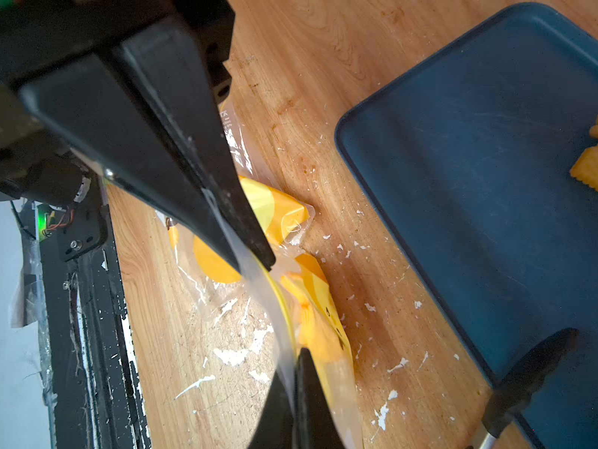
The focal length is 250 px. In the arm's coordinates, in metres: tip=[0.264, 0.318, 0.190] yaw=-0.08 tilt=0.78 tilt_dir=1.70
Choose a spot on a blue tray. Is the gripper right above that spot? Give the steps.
Blue tray: pixel (532, 257)
Going straight down, the gripper lands at: (331, 325)
Error right in the picture ~ 0.186 m
Error up in the picture ~ 0.060 m
Picture right, in the arm's axes = (cos(yaw), sin(yaw)) = (cos(-0.08), sin(-0.08)) = (0.997, -0.080)
Picture up, in the arm's axes = (-sin(yaw), cos(yaw)) = (0.080, 0.997)
Move = error right * picture right + error up * picture up = 0.186 * (0.997, -0.080) + 0.060 * (0.080, 0.997) = (0.190, 0.045) m
Goal = tip + move = (0.264, 0.318) + (0.190, 0.045) = (0.454, 0.363) m
Length of the move = sqrt(0.190**2 + 0.045**2) = 0.195 m
Lined up (within 0.02 m)? 0.195 >= 0.02, so no
